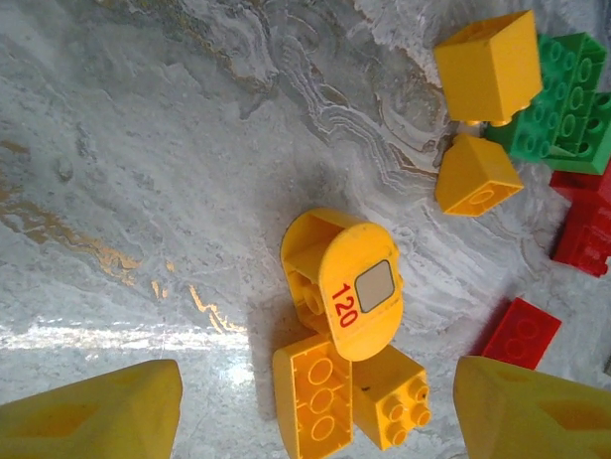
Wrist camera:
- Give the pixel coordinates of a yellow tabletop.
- I can't answer that: there isn't a yellow tabletop in the photo.
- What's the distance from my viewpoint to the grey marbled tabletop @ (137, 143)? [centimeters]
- 13.1 centimetres
